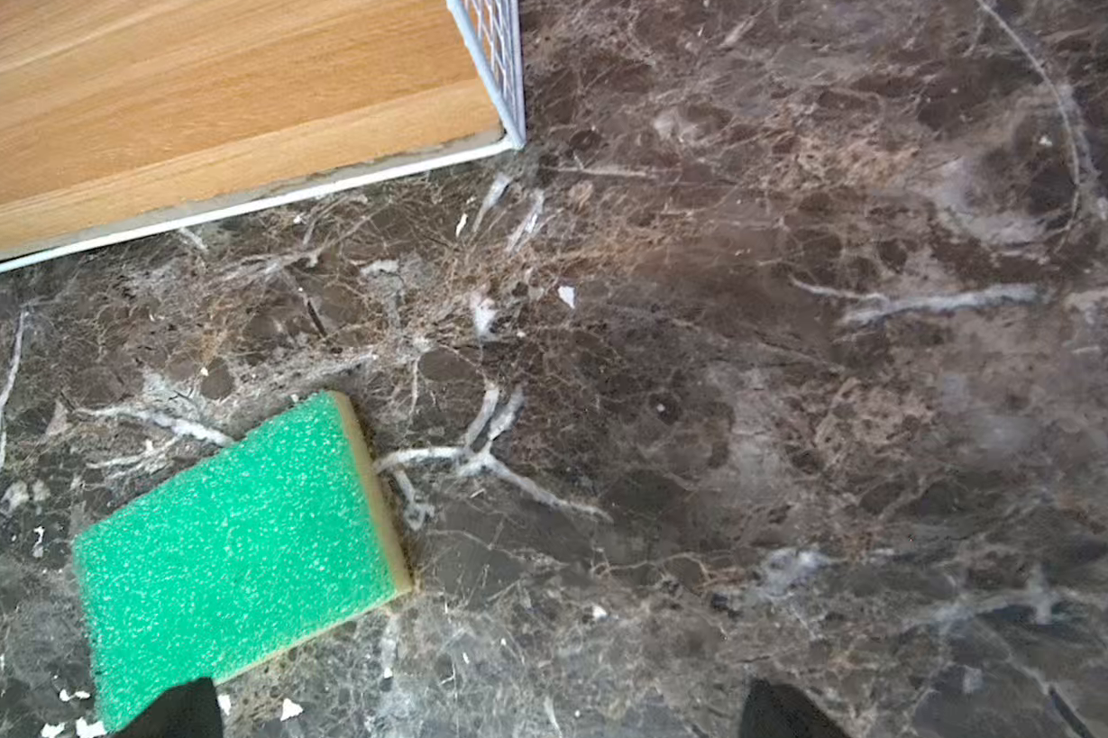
> gripper aperture needed for the lighter green sponge?
~6.9 cm
> How long is it, the lighter green sponge?
~12.0 cm
